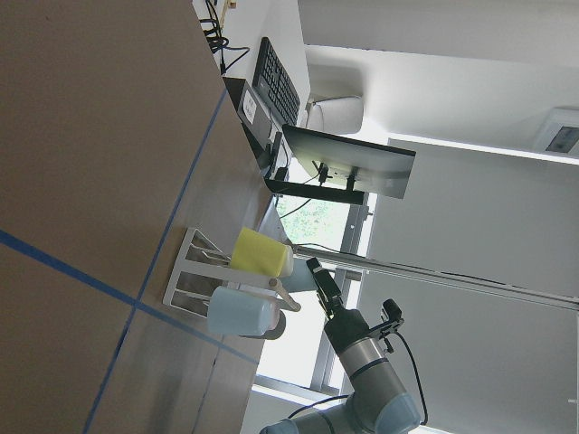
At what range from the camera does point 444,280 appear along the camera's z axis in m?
1.31

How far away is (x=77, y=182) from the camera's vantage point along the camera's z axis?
44.7 centimetres

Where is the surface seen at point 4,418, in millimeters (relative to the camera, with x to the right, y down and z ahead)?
(-277, 194, 406)

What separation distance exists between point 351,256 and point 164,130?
3.003 ft

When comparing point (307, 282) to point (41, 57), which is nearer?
point (41, 57)

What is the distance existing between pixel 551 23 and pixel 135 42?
2240mm

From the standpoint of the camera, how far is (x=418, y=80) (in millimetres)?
2302

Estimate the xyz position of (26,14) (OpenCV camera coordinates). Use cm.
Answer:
(-22.4, -17.4, 35.5)

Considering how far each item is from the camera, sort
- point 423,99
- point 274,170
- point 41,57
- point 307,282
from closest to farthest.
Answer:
point 41,57 → point 307,282 → point 274,170 → point 423,99

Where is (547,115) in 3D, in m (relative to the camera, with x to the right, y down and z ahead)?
(1.412, -0.571, 2.296)

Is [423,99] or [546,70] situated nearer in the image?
[546,70]

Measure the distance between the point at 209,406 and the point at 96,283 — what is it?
56.8 centimetres

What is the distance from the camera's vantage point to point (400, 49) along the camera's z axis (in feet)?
7.05

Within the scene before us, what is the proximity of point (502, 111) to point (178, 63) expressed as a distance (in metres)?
2.27

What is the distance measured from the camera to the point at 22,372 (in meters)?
0.42

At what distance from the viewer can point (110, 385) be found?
0.57 metres

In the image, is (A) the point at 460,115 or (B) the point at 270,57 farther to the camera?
(A) the point at 460,115

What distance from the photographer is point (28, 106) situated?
0.37 metres

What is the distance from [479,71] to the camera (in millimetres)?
2135

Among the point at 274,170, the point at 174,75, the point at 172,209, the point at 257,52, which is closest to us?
the point at 174,75

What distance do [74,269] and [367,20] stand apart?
2.18 metres

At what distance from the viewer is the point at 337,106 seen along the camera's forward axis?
2.44 metres

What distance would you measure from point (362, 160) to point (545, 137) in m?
1.85
